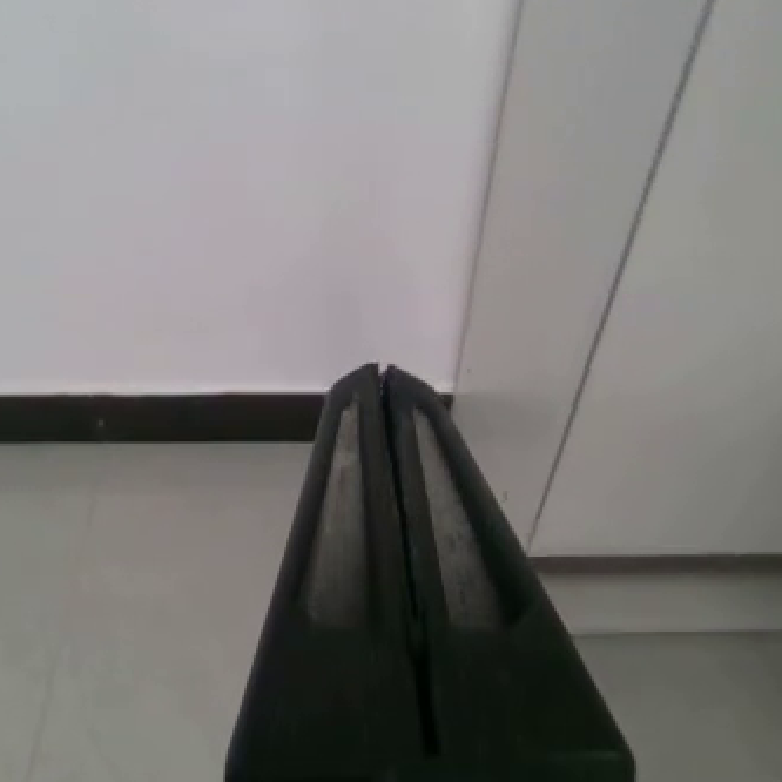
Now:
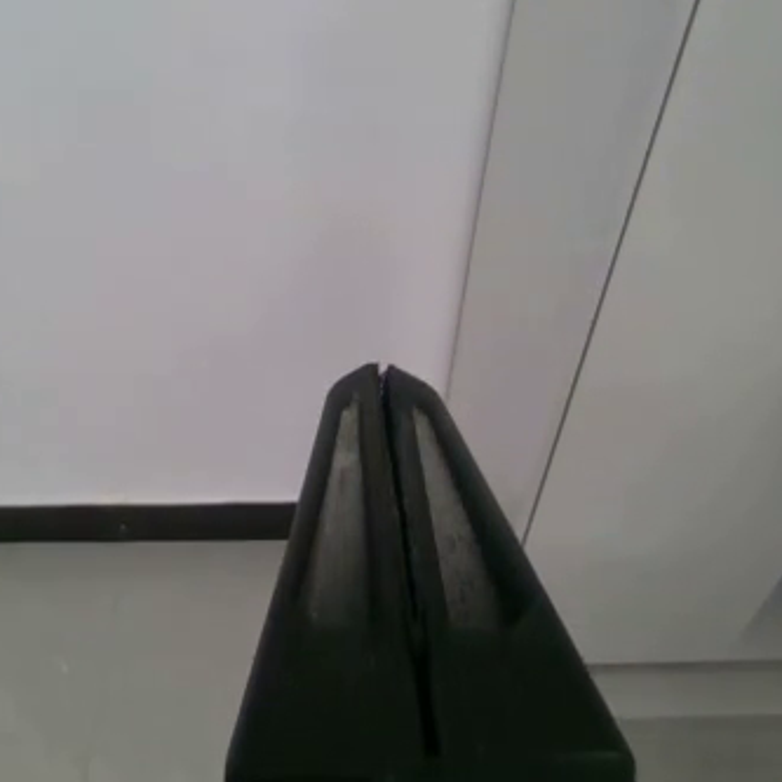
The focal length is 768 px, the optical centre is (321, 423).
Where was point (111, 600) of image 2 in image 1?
[86, 504]
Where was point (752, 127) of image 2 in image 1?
out of view
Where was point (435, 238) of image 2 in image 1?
[466, 28]
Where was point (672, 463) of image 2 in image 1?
out of view
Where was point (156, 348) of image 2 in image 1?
[133, 183]
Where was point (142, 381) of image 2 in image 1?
[118, 229]
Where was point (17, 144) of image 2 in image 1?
out of view
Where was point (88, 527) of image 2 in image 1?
[60, 423]
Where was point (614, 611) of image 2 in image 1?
[691, 476]
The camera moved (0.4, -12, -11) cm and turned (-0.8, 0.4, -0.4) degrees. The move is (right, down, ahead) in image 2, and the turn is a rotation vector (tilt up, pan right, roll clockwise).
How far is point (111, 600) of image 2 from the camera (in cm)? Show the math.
Match in image 1: (86, 504)
Lens distortion: small
With the camera's turn undone = (86, 504) rotated by (0.8, -0.4, 0.4) degrees = (80, 492)
Shift in y = 492 − 600 = -108 px
Pixels from centre = 492 − 423 = 69 px
Depth = (focal length × move down − pixels from centre × move ahead) / shift = (768 × (-12) − 69 × (-11)) / (-108) = (-9216 − (-759)) / (-108) = -8457 / (-108) = 78.3 cm
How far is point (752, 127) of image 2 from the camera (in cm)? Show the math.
Match in image 1: out of view, so can't triangulate
Depth by eye ≈ 32.6 cm
